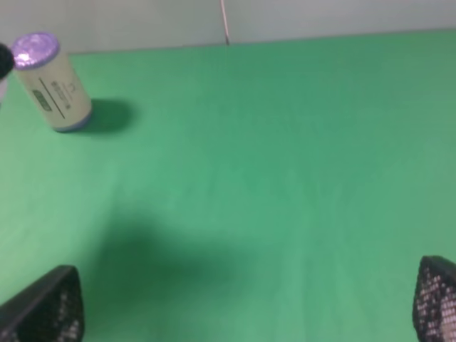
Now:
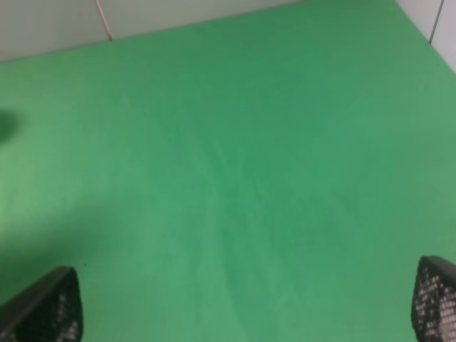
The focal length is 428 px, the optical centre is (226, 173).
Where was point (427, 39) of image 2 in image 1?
out of view
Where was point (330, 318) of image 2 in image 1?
out of view
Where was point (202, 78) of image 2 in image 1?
[312, 94]
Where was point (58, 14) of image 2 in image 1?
[184, 11]
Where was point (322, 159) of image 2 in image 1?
[426, 209]
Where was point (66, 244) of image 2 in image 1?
[165, 242]
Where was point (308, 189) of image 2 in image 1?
[405, 239]
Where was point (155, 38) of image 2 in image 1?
[271, 43]
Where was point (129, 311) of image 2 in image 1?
[213, 322]
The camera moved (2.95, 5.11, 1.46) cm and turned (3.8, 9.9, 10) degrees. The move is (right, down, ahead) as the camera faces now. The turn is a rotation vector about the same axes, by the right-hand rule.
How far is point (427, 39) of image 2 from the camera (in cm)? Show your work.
In image 1: out of view, so can't triangulate
Depth by eye ~ 56.3 cm
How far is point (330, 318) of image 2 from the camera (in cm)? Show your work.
In image 1: out of view, so can't triangulate
Depth by eye ~ 34.1 cm
